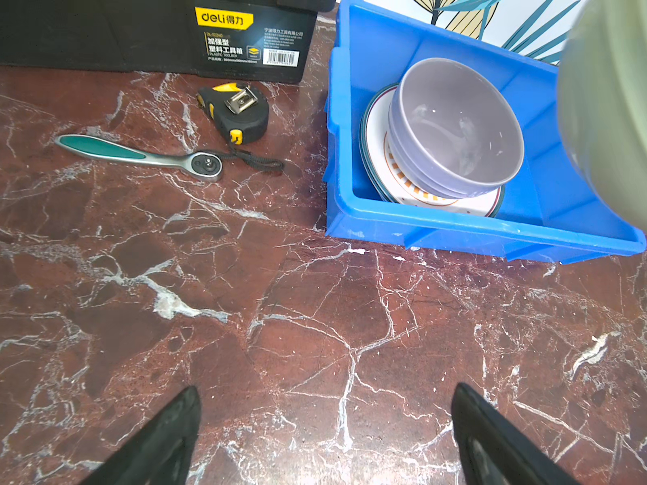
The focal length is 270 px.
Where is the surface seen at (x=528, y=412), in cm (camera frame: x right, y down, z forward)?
(23.7, 18.3, 31.0)

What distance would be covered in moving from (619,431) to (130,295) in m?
0.58

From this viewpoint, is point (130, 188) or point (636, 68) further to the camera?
point (130, 188)

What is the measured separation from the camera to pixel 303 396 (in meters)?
0.26

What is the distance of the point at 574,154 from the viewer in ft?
0.47

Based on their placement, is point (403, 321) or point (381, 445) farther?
point (403, 321)

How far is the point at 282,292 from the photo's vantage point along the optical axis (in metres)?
0.28

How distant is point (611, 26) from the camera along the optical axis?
114mm

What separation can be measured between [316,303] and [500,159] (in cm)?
25.7

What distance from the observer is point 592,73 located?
12.2cm

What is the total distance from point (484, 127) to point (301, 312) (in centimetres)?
30.0

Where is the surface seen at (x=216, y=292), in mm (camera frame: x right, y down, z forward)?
(-104, 46, 266)

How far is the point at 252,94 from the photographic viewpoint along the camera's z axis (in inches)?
11.97

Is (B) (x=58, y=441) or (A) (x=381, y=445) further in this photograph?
(A) (x=381, y=445)

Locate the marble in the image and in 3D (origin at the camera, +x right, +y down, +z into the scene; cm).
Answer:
(317,314), at (-0.6, 7.0, 28.5)

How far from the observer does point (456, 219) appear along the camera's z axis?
0.24 m

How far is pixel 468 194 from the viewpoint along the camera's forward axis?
279 mm

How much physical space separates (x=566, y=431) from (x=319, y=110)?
0.48 metres
